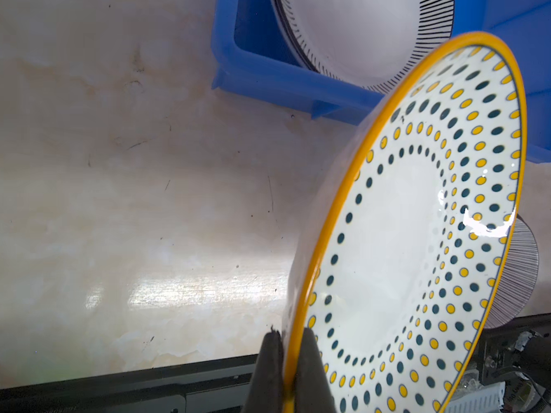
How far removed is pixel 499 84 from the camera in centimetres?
13.6

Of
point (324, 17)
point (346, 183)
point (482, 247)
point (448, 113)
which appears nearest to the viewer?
point (346, 183)

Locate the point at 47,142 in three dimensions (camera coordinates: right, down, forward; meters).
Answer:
(-0.176, -0.047, 0.217)

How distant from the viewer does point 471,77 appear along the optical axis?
0.13 metres

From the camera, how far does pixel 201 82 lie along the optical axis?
0.25 metres

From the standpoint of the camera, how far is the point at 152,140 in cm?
24.1

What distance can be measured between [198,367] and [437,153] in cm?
26.4

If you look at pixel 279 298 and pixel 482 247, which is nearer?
pixel 482 247

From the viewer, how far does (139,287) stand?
250mm

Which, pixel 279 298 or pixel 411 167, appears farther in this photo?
pixel 279 298

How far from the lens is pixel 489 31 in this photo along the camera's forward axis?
0.35m

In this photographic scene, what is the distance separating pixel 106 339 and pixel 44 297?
57 mm

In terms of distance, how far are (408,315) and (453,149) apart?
0.11 meters

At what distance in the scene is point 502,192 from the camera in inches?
7.18

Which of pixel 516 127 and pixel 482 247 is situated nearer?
pixel 516 127

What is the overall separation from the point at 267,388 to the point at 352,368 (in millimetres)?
112

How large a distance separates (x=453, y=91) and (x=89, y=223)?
27.1cm

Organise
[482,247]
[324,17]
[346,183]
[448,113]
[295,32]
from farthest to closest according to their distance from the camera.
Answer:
[324,17] → [295,32] → [482,247] → [448,113] → [346,183]

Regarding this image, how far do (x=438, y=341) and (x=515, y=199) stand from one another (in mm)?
105

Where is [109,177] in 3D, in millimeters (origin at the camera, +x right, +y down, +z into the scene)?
(-138, -23, 233)

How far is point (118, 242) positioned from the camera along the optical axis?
241 millimetres

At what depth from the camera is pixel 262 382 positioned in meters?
0.07

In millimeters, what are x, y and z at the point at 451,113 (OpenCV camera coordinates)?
(99, -49, 151)
